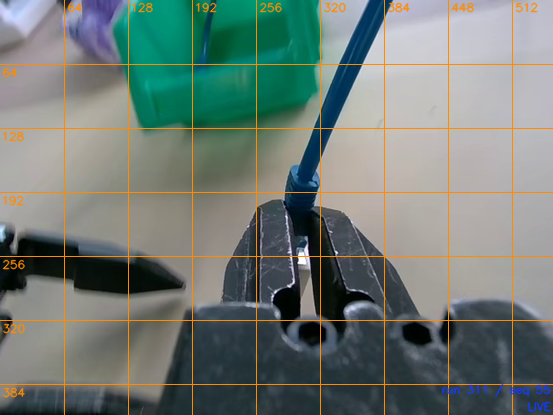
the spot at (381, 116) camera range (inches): 8
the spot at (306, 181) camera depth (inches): 4
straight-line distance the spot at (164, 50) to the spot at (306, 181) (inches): 7
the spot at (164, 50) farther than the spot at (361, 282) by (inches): 6
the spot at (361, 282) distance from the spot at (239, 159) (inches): 6
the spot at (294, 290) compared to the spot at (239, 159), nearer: spot at (294, 290)
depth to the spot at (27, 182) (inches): 11
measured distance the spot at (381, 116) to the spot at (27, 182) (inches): 11
